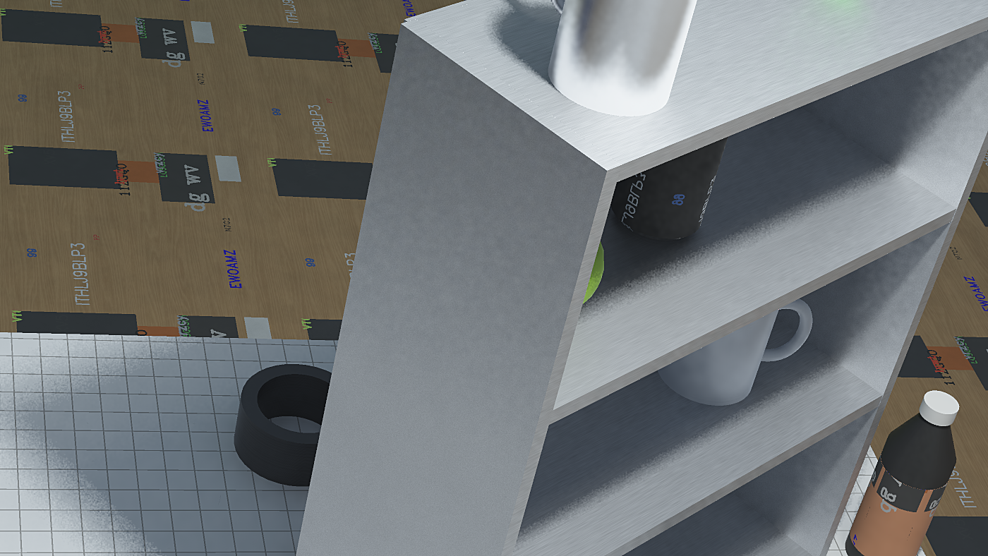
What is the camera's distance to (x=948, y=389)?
3164mm

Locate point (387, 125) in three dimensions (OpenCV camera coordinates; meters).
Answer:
(-0.067, -0.095, 1.340)

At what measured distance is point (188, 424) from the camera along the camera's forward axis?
6.011 feet

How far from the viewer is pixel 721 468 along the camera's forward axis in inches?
63.44

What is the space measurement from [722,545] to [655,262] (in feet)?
1.393

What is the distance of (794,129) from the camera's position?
5.465ft

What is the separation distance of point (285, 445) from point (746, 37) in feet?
1.952

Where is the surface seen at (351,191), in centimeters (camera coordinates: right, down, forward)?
(-21.8, -13.2, 327.1)

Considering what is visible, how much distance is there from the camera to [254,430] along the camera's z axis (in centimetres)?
178.0

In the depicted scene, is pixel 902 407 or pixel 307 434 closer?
pixel 307 434

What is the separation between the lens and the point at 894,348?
170.3cm

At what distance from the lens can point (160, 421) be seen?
1828 millimetres

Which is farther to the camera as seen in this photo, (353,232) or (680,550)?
(353,232)

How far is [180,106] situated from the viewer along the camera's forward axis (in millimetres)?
3365

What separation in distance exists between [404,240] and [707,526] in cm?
58.5

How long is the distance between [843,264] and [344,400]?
36.9cm

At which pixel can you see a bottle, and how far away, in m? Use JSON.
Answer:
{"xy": [907, 482], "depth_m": 1.789}

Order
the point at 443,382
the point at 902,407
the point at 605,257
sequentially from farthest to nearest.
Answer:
the point at 902,407
the point at 605,257
the point at 443,382
